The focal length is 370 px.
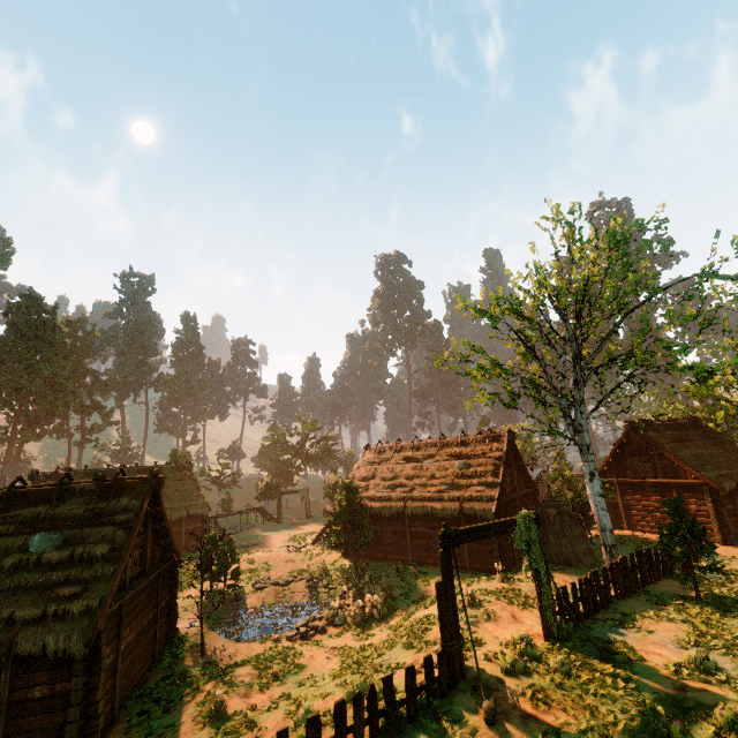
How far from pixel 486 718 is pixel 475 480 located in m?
15.7

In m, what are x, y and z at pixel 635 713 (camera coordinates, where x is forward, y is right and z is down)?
(7.70, 5.57, 7.18)

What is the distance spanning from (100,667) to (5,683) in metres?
2.39

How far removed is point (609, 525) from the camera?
1591 cm

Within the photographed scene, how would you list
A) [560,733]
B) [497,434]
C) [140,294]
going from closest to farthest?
[560,733]
[497,434]
[140,294]

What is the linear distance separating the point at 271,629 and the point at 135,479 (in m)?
11.2

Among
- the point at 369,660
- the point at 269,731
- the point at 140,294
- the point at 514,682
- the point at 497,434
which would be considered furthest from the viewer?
the point at 140,294

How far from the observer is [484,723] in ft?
26.2

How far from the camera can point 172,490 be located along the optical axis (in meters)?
35.0

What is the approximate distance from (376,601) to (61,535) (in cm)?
1383

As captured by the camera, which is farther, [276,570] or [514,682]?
[276,570]

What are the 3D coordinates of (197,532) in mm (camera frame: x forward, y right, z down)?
(34500, -16010, 15255)

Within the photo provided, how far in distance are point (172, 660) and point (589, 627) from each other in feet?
54.7

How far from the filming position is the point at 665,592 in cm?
1462

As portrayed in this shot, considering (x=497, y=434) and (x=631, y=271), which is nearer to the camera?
(x=631, y=271)

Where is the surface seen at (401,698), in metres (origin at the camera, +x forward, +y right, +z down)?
(9.34, 0.83, 8.33)

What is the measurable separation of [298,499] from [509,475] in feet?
160

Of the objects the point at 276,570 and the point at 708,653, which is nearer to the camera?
the point at 708,653

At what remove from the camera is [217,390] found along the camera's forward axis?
77375 mm

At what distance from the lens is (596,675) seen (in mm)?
9172

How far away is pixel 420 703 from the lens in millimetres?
9008

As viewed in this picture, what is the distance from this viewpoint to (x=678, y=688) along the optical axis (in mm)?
8477

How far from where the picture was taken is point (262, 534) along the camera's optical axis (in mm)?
37469
